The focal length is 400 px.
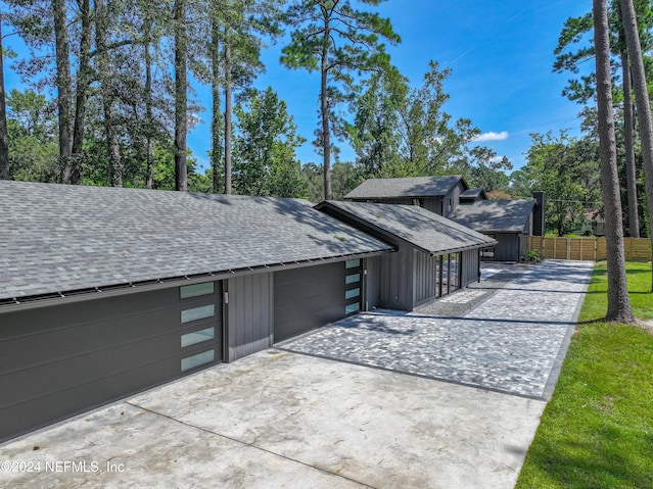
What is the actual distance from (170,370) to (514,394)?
5.82 metres

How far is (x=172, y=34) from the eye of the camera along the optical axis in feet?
50.6

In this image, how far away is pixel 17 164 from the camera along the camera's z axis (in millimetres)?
18443

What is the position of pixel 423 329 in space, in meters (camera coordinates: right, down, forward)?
(2.59, 2.26, 10.65)

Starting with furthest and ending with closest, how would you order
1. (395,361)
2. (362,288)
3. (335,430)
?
(362,288) > (395,361) > (335,430)

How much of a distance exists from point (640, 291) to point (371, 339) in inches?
497

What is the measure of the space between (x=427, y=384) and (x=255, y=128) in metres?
31.3

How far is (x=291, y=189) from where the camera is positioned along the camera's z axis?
119ft

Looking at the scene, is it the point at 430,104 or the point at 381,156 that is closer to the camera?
the point at 430,104

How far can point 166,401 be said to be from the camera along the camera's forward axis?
6238 mm

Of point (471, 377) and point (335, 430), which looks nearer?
point (335, 430)

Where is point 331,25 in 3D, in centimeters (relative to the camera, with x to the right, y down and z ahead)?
(28, -1204, 2191)

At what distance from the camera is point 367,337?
32.5ft

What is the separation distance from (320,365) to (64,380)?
4.24 meters

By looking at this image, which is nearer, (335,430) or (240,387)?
(335,430)

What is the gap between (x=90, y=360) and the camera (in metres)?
5.86

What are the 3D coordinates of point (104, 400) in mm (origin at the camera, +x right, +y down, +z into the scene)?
(-3350, 2363, 6048)

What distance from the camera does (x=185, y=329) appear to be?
23.7 ft

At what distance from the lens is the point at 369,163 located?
45774 mm

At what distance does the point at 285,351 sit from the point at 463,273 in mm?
11011

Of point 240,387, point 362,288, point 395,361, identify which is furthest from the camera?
point 362,288

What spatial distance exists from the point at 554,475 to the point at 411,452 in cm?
154

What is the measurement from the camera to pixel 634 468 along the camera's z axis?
4514mm
